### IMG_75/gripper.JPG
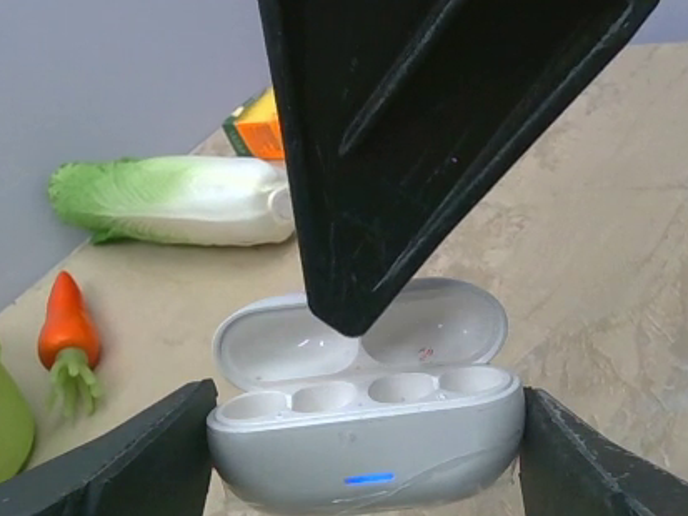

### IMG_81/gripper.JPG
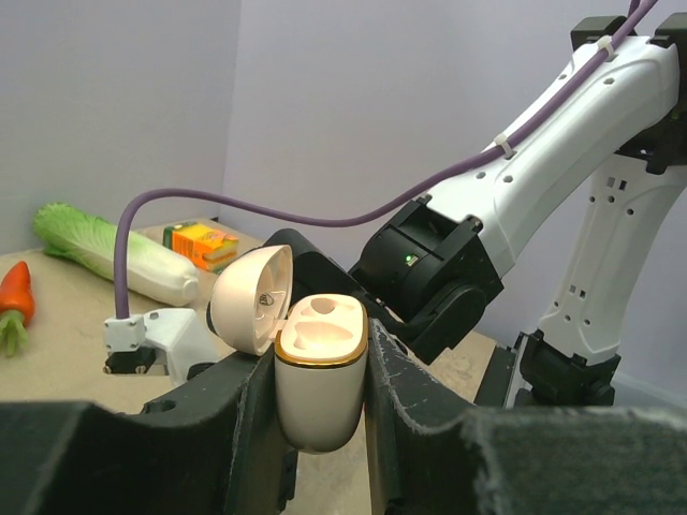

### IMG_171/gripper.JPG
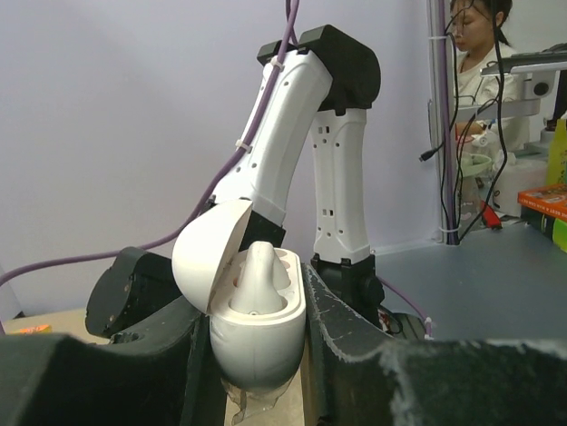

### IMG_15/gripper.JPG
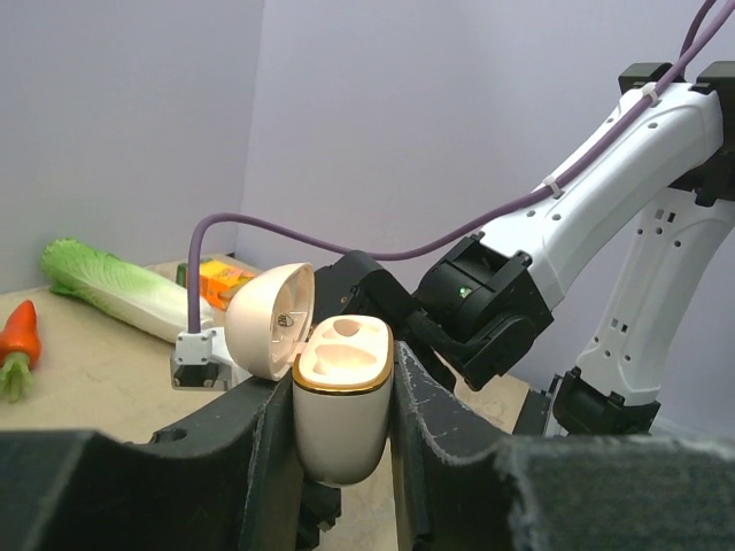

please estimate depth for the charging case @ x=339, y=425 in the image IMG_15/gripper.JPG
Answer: 101 millimetres
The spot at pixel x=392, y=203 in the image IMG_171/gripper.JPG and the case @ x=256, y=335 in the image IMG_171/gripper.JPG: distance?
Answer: 736 millimetres
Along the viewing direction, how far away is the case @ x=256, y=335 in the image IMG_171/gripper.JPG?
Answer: 83 millimetres
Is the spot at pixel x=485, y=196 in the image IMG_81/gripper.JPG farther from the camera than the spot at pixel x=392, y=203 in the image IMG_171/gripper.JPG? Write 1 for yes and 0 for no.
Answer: 0
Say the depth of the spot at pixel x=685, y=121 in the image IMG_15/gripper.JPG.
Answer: 297 millimetres
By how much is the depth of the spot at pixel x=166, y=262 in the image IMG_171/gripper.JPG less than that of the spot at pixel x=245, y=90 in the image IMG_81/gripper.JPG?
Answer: 638 millimetres
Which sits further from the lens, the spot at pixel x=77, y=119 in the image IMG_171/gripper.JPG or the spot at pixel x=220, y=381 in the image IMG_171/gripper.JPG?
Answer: the spot at pixel x=77, y=119 in the image IMG_171/gripper.JPG
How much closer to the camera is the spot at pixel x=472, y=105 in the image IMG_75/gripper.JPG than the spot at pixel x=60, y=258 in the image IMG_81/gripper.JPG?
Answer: 546 millimetres
